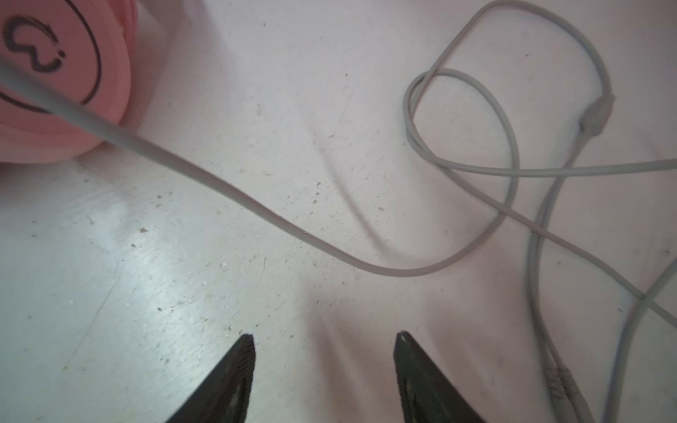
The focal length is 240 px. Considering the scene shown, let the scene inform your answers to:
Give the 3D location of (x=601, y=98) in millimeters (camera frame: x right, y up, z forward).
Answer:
(213, 80, 183)

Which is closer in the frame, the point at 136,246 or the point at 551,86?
the point at 136,246

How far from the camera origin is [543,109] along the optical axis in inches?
6.99

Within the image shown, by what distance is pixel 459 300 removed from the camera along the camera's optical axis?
14.6 cm

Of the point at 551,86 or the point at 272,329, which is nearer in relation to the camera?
the point at 272,329

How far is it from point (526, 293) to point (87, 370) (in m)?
0.258

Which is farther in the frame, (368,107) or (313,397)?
(368,107)

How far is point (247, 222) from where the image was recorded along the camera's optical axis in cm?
14.7

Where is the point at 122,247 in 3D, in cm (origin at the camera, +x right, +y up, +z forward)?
(-11.9, -2.1, 13.9)

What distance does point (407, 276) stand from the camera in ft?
0.483

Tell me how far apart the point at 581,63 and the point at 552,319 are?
0.188 meters

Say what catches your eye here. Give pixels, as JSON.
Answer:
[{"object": "loose grey cable", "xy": [403, 273]}]

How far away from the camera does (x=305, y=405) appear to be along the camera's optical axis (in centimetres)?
13.0

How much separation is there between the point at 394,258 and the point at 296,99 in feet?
0.395

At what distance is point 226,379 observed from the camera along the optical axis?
6.9 cm

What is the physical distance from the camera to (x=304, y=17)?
0.587 ft

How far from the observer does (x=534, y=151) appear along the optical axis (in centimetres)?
17.0

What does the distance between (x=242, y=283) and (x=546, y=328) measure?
188mm
